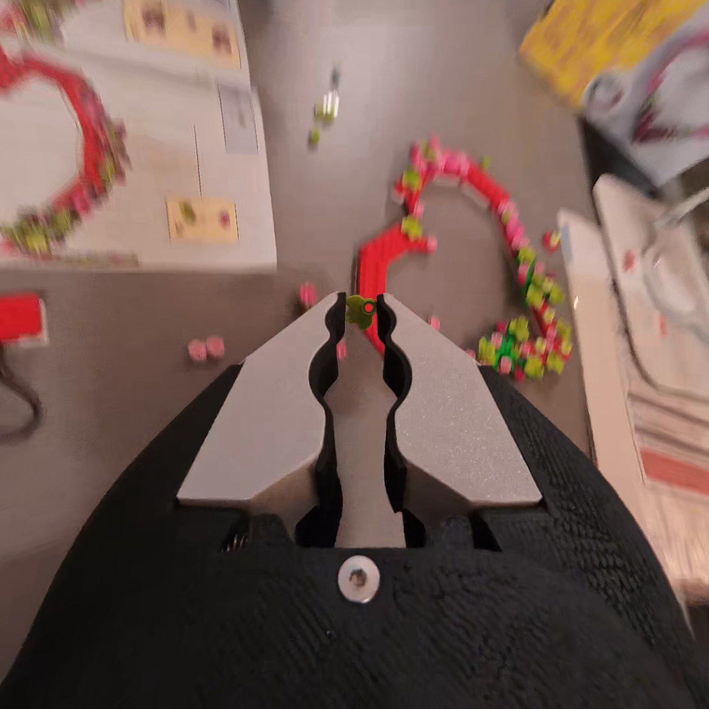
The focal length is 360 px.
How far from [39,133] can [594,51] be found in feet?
1.606

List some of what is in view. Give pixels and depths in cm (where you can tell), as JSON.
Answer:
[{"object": "black cord", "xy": [37, 411]}, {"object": "plastic bag", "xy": [676, 434], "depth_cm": 29.4}, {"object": "open instruction booklet", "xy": [95, 160], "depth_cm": 16.4}, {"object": "grey table", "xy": [119, 411], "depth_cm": 15.0}]

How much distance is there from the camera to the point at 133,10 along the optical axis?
0.194 meters

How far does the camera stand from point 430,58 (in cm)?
30.6

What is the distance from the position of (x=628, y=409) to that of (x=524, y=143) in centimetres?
25.6

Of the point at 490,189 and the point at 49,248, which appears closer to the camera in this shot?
the point at 49,248

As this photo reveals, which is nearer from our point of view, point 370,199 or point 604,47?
point 370,199

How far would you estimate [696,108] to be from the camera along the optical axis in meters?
0.358

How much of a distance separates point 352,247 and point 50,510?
0.596ft

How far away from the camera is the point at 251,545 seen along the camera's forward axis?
0.198 feet

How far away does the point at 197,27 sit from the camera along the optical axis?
209mm

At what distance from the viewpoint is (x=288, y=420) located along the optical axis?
82 millimetres

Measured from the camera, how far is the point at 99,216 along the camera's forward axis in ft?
0.533

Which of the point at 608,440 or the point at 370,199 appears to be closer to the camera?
the point at 370,199

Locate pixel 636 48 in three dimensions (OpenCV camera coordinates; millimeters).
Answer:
(284, -310, 335)

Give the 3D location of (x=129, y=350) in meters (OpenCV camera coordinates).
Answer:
(-0.096, -0.003, 0.157)

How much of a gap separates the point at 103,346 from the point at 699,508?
0.405 meters

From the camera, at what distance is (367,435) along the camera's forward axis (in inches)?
7.47
